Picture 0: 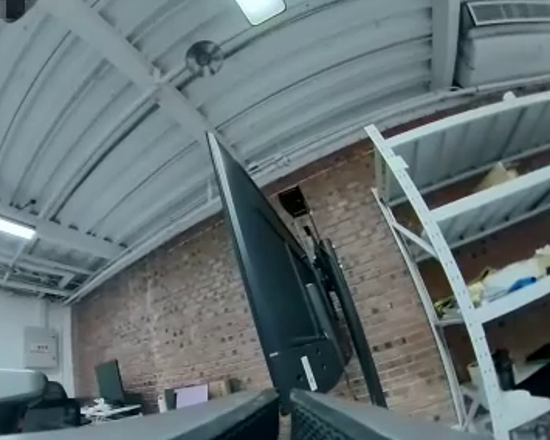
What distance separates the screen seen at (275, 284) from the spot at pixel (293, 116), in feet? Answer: Approximately 6.2 feet.
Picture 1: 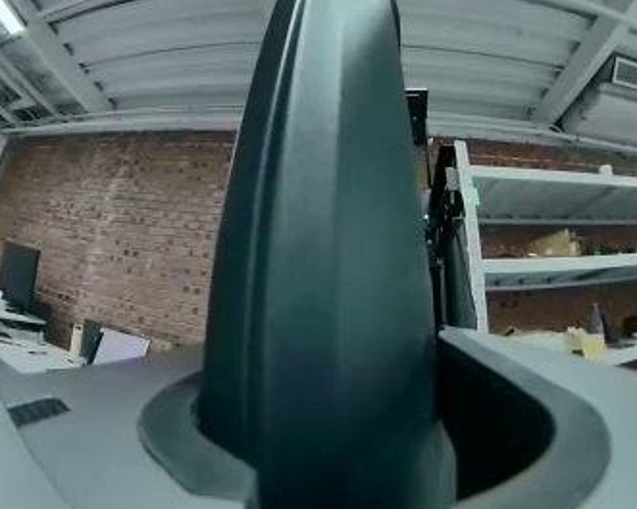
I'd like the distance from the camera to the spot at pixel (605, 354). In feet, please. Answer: Approximately 2.7 feet.
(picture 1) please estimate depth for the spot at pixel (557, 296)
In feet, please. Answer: Approximately 4.8 feet.
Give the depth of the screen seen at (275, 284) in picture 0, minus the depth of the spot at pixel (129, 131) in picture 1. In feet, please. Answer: -5.7 feet.
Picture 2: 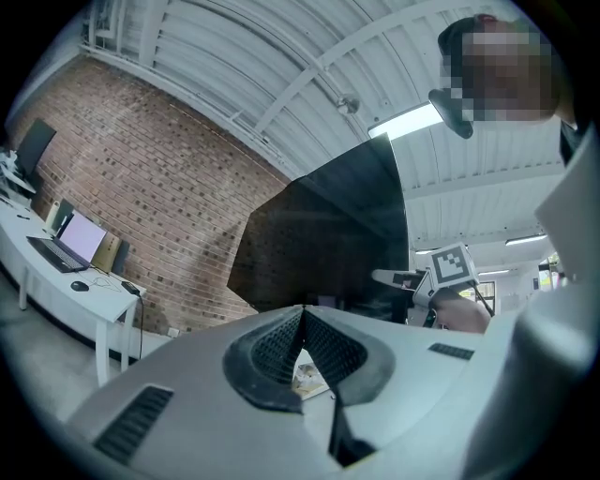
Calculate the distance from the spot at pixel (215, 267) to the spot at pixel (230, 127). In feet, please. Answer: Approximately 5.0 feet.
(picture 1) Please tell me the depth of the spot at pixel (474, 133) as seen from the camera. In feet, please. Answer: Approximately 5.8 feet.
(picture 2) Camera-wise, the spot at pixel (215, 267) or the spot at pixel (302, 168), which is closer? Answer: The spot at pixel (215, 267).
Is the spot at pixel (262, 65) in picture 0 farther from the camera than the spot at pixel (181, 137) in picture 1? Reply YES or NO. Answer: NO.
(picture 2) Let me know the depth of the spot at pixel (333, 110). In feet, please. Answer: Approximately 3.9 feet.
